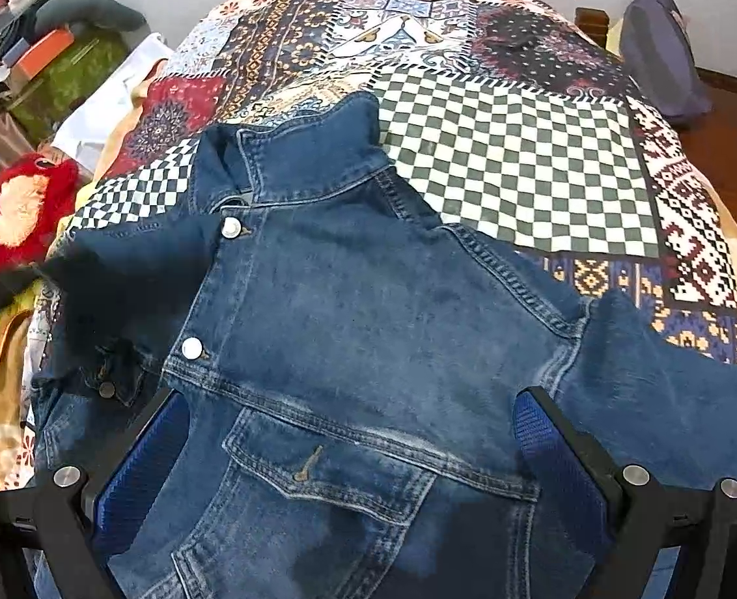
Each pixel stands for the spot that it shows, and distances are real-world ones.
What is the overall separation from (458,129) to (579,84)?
0.562ft

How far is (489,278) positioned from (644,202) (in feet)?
0.533

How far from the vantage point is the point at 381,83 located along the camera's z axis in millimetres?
360

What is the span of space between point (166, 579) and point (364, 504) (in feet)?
0.452

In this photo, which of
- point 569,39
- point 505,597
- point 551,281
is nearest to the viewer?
point 505,597

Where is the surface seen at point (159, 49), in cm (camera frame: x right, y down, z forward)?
(-49.3, -59.0, 72.0)

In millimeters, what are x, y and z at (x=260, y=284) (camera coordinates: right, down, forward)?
(-78, -10, 285)

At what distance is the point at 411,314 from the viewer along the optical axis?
0.261 m

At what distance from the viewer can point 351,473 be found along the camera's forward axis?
0.219 meters

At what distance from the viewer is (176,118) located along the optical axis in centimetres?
51.1

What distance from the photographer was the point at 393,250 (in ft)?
0.902

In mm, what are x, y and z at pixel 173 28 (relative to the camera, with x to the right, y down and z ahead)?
(-813, -1127, 1252)

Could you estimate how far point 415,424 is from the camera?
9.18 inches

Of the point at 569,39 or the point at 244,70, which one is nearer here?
the point at 569,39

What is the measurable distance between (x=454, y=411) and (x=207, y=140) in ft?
1.020

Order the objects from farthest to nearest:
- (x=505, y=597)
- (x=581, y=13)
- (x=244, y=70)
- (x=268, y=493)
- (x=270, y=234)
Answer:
(x=581, y=13)
(x=244, y=70)
(x=270, y=234)
(x=268, y=493)
(x=505, y=597)

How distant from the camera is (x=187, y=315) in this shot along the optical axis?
29.6cm

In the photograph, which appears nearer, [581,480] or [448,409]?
[581,480]

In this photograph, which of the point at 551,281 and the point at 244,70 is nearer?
the point at 551,281

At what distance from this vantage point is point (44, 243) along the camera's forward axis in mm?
515

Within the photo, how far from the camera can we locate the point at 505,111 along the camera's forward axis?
13.42 inches

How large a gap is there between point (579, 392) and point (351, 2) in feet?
1.990

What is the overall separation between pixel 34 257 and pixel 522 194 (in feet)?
2.347
